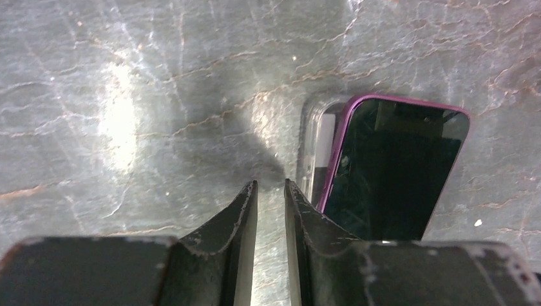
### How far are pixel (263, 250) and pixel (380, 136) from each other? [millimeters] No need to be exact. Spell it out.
Ninety-five millimetres

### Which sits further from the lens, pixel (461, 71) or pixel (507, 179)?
Pixel (507, 179)

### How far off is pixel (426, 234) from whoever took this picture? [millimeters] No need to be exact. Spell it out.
Two hundred two millimetres

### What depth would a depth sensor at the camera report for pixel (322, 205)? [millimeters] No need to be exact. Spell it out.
One hundred fifty-eight millimetres

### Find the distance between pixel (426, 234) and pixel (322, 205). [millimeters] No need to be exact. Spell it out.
One hundred one millimetres

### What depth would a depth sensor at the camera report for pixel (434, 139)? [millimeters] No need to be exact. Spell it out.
One hundred fifty-nine millimetres

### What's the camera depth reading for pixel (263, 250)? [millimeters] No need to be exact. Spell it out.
One hundred sixty-eight millimetres

